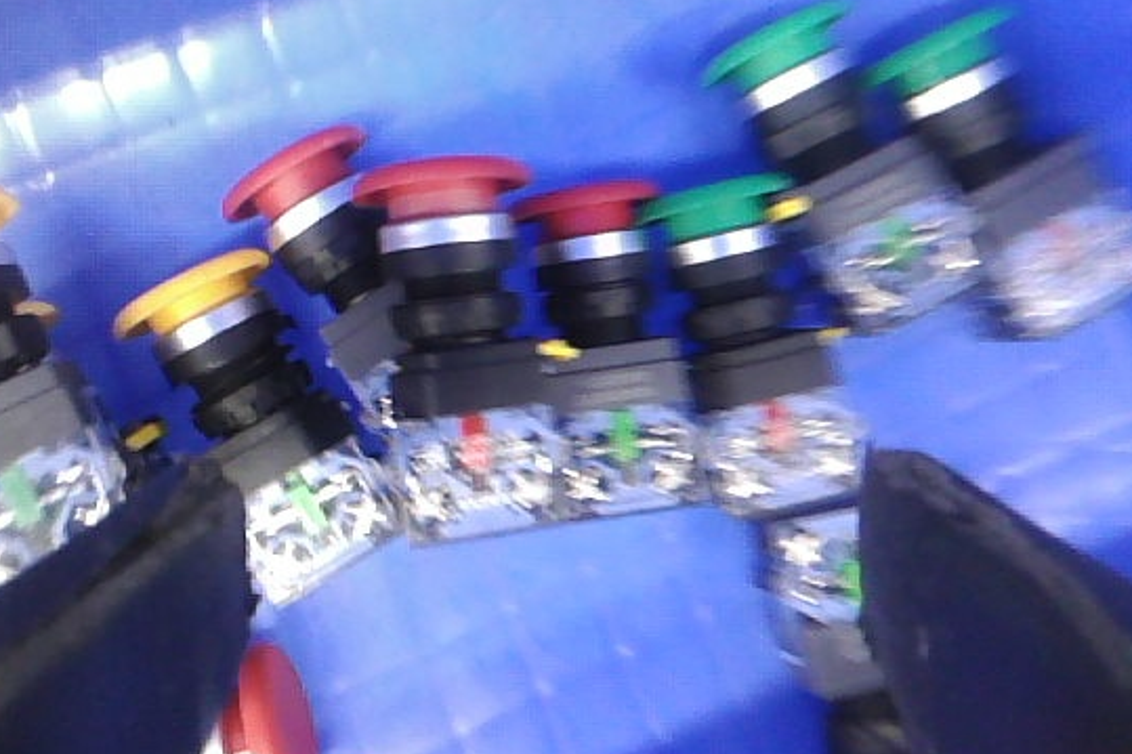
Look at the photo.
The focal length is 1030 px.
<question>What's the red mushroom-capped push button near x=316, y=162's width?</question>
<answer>Probably around 1.1 cm.</answer>
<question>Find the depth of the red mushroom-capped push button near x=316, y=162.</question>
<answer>Its depth is about 23.4 cm.</answer>
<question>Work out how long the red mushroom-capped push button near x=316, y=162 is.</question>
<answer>Best guess, 3.7 cm.</answer>
